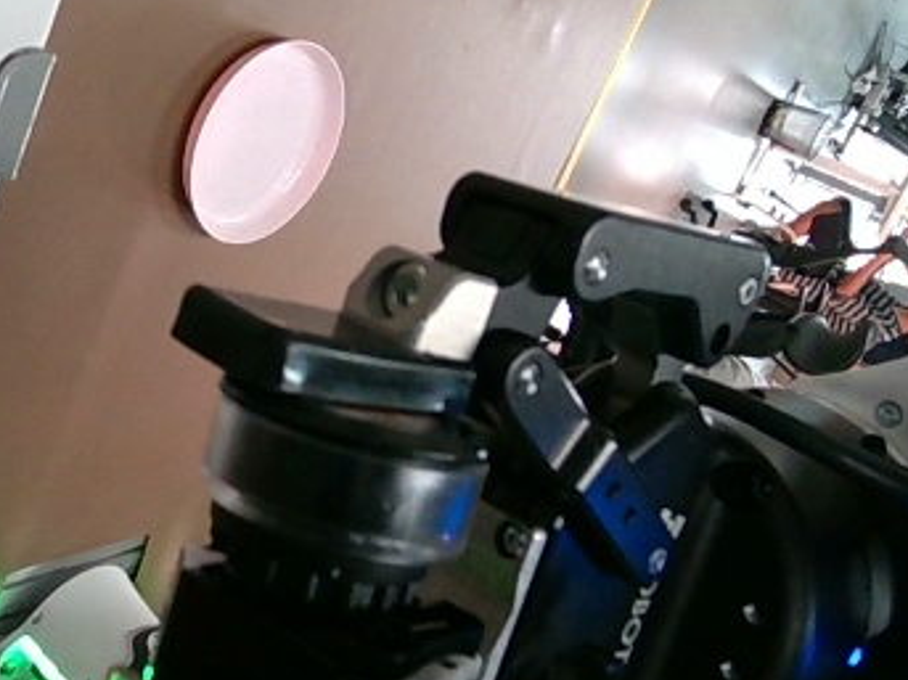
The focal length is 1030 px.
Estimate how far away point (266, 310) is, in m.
0.16
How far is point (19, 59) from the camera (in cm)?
47.3
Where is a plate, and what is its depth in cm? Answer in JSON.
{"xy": [271, 115], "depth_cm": 88.1}
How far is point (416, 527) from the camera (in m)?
0.15
